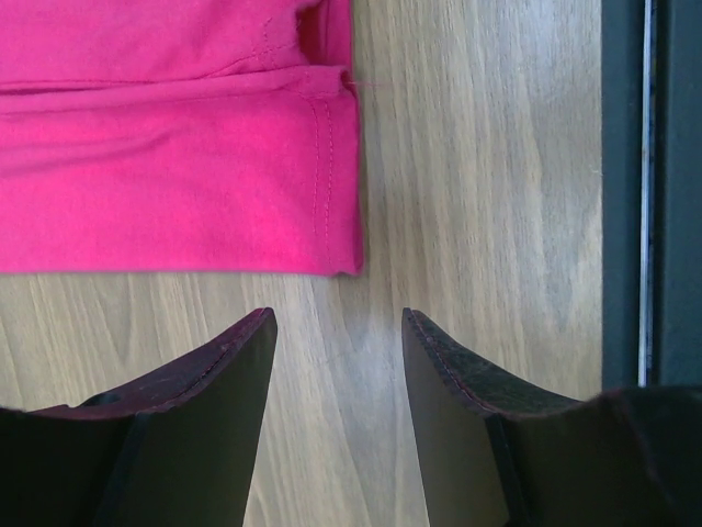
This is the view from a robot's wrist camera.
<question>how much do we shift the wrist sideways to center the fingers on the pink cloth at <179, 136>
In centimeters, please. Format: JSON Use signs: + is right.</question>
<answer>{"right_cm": -7.7}</answer>
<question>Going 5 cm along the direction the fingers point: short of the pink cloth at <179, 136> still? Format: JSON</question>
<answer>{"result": true}</answer>
